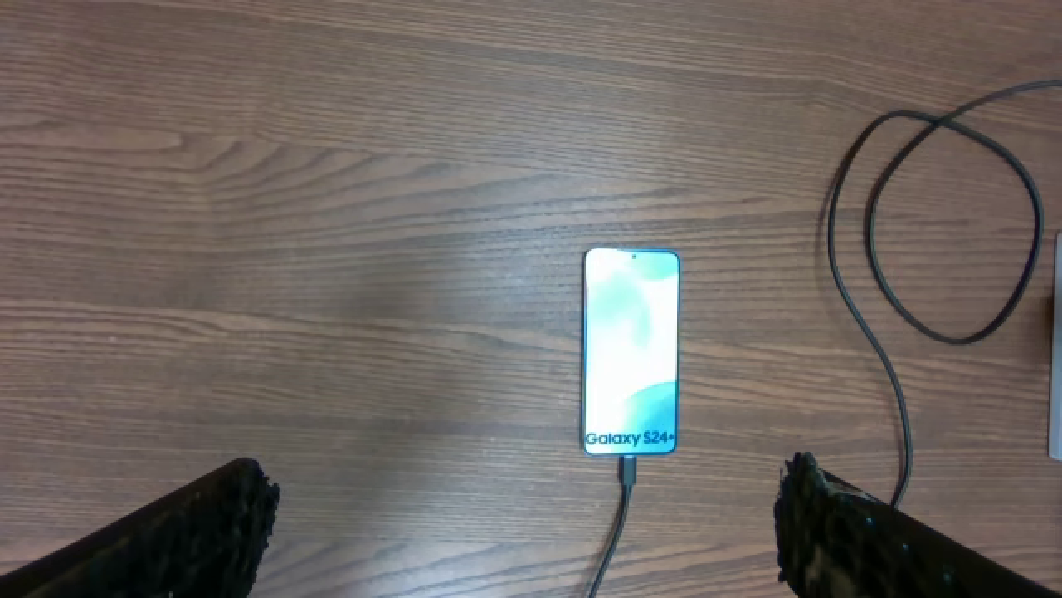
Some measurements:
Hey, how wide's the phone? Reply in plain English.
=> Maybe 7.3 centimetres.
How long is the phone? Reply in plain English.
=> Looks like 15.7 centimetres.
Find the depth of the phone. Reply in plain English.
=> Depth: 41.5 centimetres.
